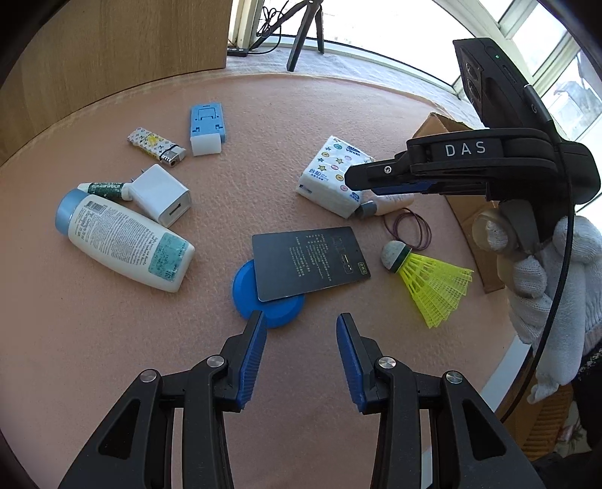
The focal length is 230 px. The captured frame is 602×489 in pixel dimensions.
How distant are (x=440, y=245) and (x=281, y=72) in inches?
14.36

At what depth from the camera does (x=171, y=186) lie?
15.2cm

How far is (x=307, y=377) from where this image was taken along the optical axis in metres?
0.15

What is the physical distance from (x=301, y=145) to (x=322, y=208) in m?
0.08

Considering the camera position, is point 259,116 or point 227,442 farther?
point 259,116

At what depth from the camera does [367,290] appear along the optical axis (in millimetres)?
187

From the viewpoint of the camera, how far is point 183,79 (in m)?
0.24

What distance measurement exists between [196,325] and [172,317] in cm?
1.9

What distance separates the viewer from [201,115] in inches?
8.26

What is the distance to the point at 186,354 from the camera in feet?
0.44

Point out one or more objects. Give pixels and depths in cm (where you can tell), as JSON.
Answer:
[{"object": "small green-labelled tube", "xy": [105, 188]}, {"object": "blue plastic phone stand", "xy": [207, 122], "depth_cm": 20.5}, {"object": "round blue lid", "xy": [280, 313], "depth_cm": 14.8}]

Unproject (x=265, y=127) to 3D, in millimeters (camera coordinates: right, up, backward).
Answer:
(-42, 146, -230)

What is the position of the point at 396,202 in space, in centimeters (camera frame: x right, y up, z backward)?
(9.4, 5.4, -21.4)

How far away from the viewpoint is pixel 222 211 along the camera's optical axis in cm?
18.0

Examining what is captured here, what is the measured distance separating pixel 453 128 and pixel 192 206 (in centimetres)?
39.9

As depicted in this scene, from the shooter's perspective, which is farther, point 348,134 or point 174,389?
point 348,134

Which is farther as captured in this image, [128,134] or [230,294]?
[128,134]

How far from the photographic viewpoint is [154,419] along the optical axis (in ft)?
0.15
